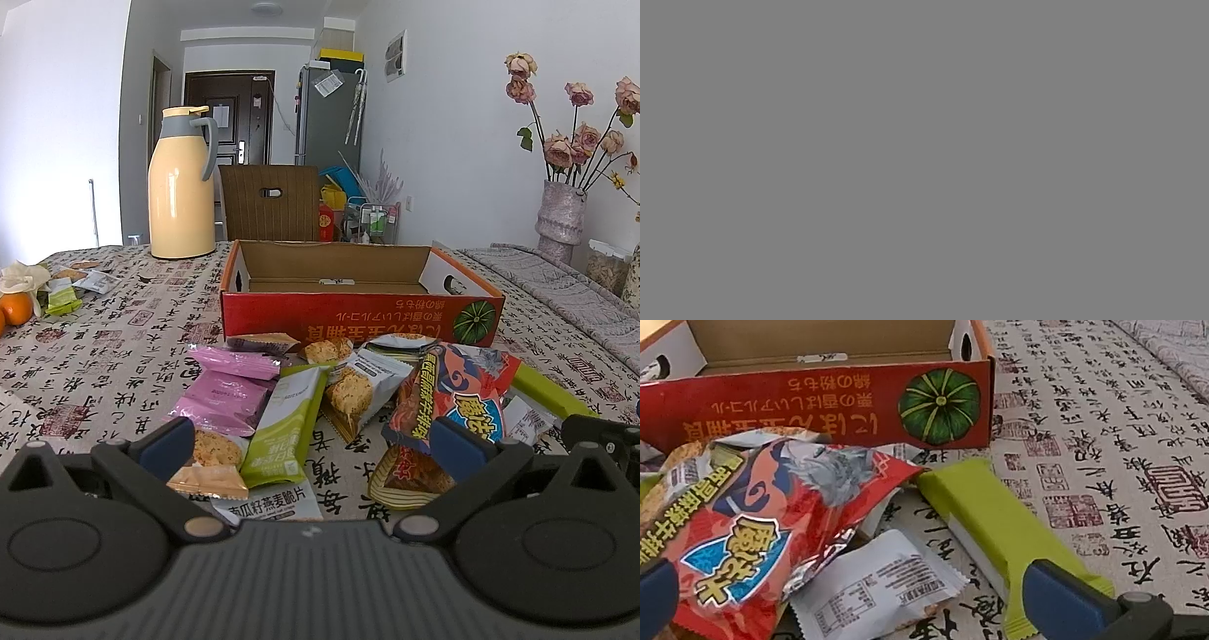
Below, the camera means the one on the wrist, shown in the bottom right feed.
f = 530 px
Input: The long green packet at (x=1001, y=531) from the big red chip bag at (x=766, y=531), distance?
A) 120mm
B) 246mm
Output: A
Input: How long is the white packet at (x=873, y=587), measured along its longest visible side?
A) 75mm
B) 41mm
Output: A
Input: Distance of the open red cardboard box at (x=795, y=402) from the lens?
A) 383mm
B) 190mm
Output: A
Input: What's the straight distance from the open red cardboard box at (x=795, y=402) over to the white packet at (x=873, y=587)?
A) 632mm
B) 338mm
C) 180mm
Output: C
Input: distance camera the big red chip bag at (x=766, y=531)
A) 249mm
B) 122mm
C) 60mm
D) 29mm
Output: A
